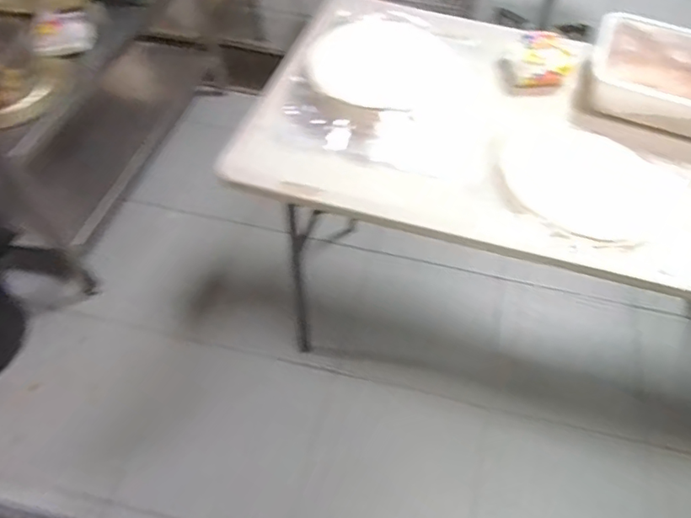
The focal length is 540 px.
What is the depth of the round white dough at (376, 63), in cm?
104.2
